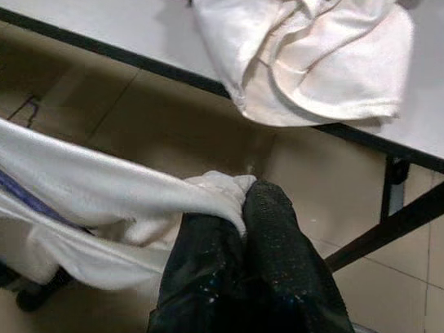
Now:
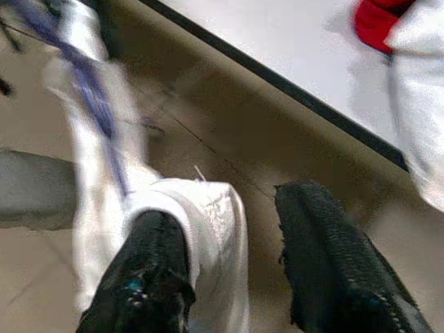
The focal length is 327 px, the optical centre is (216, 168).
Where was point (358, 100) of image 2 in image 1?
[171, 45]
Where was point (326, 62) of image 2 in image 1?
[132, 15]
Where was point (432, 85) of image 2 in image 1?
[222, 10]
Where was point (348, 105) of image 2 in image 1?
[162, 51]
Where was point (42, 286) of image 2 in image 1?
out of view
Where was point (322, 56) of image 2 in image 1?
[128, 11]
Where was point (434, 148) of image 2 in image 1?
[238, 66]
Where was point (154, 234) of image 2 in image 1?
on the gripper
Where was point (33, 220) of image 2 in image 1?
out of view
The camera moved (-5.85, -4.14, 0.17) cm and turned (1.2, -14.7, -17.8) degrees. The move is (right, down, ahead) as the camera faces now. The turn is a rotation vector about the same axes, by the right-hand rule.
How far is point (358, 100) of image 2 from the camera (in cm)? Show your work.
Match in image 1: (171, 45)
Lens distortion: small
With the camera's turn undone = (171, 45) rotated by (-1.2, 14.7, 17.8) degrees = (293, 56)
Shift in x = 293 - 358 = -65 px
Pixels from centre = 293 - 216 = 77 px
Depth = (focal length * move right - pixels from centre * move ahead) / shift = (327 * (-5.85) - 77 * 0.17) / (-65) = (-1912.95 - 13.09) / (-65) = -1926.04 / (-65) = 29.6 cm
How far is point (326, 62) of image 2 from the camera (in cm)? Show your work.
Match in image 1: (132, 15)
Lens distortion: small
With the camera's turn undone = (132, 15) rotated by (-1.2, 14.7, 17.8) degrees = (265, 20)
Shift in x = 265 - 326 = -61 px
Pixels from centre = 265 - 216 = 49 px
Depth = (focal length * move right - pixels from centre * move ahead) / shift = (327 * (-5.85) - 49 * 0.17) / (-61) = (-1912.95 - 8.33) / (-61) = -1921.28 / (-61) = 31.5 cm
